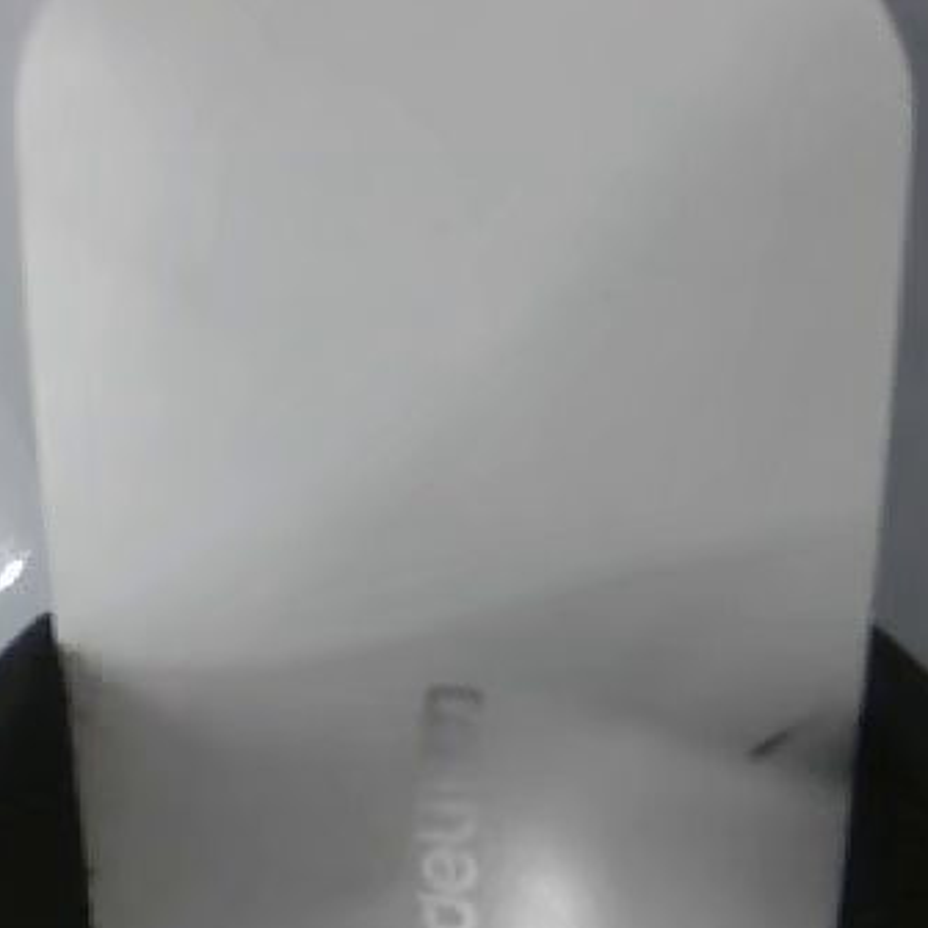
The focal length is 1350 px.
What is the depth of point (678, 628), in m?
0.102
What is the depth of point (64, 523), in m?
0.103
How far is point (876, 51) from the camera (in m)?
0.089
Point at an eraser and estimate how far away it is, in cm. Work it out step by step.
Pixel: (457, 352)
Endpoints: (45, 508), (882, 508)
Apparent size = 882 - 45 = 837 px
Physical size ≈ 6.2 cm
Depth = focal length * physical size / apparent size = 1350 * 6.2 / 837 = 10.0 cm
